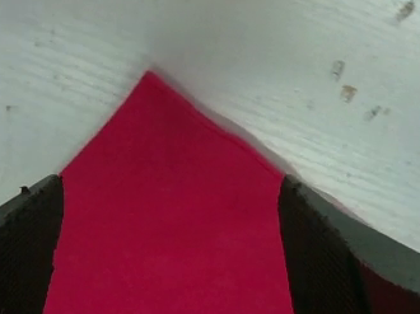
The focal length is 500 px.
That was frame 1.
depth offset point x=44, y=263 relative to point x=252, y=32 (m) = -0.061
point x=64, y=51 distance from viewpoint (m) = 0.199
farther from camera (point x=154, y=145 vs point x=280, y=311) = point x=280, y=311
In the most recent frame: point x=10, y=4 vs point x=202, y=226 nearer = point x=10, y=4
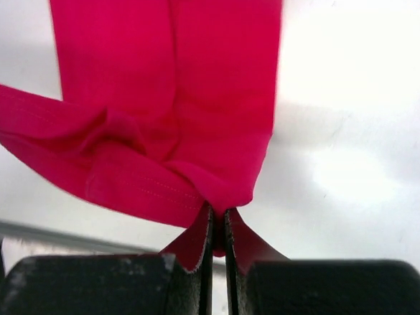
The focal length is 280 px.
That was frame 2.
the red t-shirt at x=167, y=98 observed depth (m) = 0.282
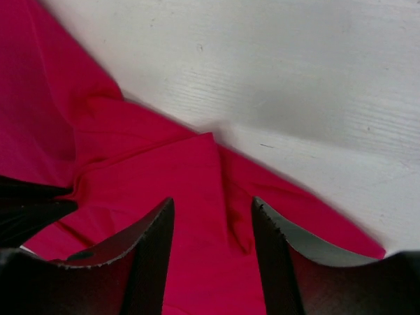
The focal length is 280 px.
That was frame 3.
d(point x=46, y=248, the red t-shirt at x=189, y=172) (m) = 0.288
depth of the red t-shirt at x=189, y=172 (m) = 0.226
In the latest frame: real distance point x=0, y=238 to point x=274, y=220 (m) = 0.213
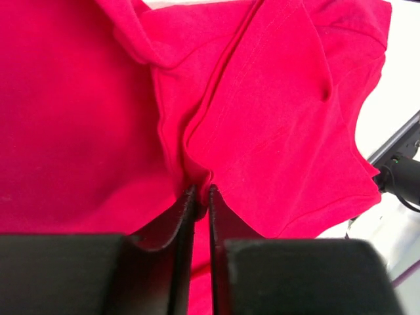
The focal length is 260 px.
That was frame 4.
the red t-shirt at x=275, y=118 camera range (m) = 0.205
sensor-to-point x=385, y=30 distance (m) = 0.214
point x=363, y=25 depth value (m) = 0.197
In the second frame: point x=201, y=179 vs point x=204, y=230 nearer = point x=204, y=230
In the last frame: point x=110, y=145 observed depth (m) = 0.148
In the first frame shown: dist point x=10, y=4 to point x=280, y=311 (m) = 0.186
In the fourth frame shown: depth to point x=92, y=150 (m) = 0.143
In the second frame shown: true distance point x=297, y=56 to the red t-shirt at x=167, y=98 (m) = 0.129
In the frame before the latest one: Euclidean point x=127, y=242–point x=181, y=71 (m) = 0.142
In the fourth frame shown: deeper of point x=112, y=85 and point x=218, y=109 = point x=218, y=109
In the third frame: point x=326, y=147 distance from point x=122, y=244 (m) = 0.150
